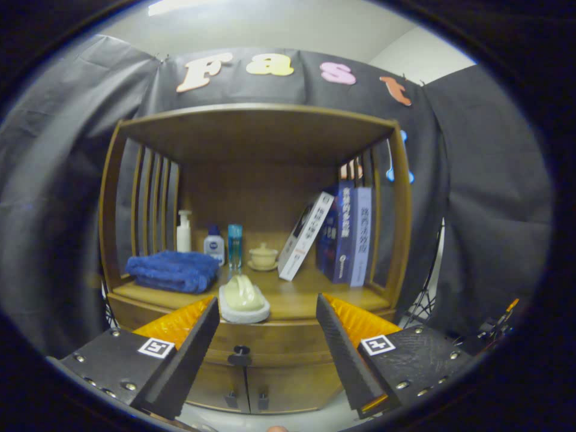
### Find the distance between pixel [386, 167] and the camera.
Roughly 28.3 inches.

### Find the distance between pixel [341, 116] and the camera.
Roughly 11.7 inches.

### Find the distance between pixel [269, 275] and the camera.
Roughly 18.7 inches.

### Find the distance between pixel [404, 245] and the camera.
Roughly 11.5 inches.

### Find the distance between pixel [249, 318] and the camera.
Roughly 9.0 inches.

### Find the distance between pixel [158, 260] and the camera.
Roughly 12.6 inches.

